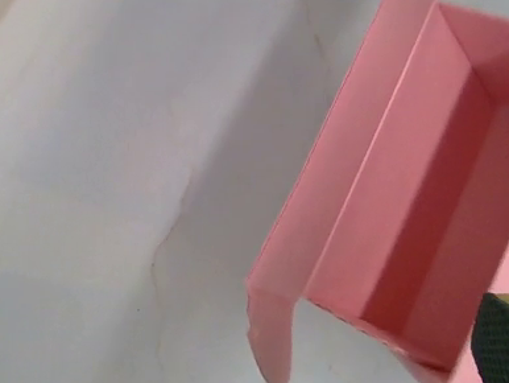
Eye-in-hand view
Moving straight along its axis, the tool tip reaches the level of the paper box at (467, 169) after 7.0 inches.
Horizontally, the paper box at (467, 169) is offset from the gripper to the right.
